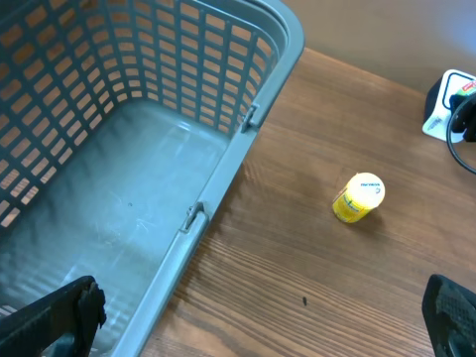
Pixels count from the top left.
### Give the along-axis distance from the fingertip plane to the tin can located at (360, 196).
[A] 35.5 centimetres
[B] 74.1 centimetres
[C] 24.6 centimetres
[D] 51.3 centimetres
A

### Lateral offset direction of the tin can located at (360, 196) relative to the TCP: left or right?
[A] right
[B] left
A

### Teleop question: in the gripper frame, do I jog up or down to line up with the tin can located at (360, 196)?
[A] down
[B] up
A

